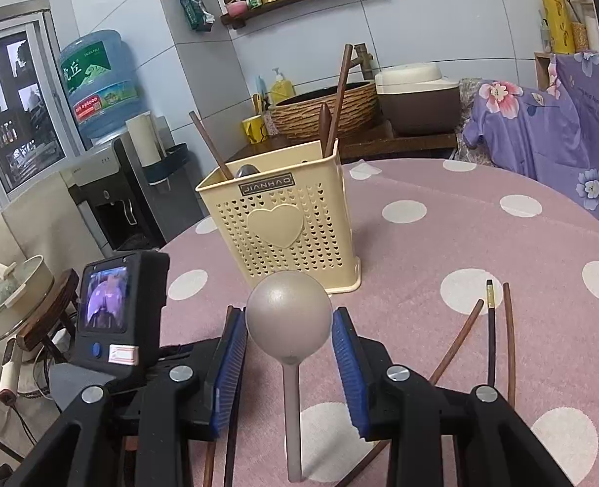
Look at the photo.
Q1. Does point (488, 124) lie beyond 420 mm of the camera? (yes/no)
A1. yes

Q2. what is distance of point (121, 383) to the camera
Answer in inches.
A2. 5.3 in

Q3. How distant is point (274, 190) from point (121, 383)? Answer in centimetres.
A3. 20.4 cm

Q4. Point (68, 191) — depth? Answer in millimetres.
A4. 914 mm

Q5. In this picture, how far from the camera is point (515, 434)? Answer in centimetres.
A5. 4.8 cm

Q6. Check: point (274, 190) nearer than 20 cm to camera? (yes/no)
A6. no

